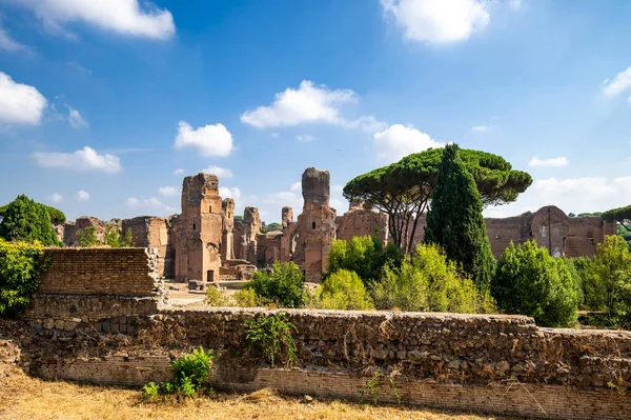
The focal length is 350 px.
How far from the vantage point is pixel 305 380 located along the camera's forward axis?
6.80 m

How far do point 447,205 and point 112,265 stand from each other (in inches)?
488

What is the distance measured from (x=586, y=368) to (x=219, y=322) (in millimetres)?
6720

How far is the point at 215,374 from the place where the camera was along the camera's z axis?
7062 mm

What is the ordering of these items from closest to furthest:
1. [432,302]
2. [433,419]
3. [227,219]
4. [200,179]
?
[433,419], [432,302], [200,179], [227,219]

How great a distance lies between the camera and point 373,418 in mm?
6008

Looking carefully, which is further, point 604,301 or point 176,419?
point 604,301

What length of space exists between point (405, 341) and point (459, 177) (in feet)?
33.3

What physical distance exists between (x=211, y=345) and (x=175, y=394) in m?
1.05

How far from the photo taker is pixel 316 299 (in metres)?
12.4

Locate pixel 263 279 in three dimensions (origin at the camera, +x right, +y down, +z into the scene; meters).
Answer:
(-1.84, 2.46, 12.58)

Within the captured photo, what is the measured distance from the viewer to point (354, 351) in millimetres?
6754

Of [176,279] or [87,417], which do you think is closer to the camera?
[87,417]

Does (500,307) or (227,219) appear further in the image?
(227,219)

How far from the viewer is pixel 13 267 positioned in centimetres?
762

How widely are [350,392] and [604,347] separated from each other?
4467 mm

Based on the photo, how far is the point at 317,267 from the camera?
25297 millimetres

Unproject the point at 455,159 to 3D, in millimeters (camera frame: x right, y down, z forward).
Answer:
(6204, -2231, 15688)

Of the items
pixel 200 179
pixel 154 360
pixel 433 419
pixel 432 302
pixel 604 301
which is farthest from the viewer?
pixel 200 179

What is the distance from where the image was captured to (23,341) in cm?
762

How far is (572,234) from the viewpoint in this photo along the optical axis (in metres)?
34.5

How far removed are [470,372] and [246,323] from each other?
4.29m

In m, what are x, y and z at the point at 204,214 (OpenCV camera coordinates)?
(-9.03, 0.34, 28.91)
